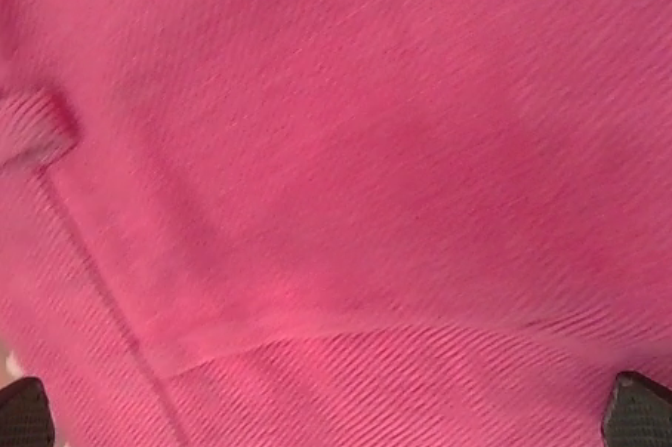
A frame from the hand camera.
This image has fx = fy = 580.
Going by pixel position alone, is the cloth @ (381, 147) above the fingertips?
yes

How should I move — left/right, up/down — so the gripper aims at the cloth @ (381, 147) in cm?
right 0.9 cm / up 3.6 cm

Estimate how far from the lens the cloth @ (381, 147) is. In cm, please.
10.1 cm

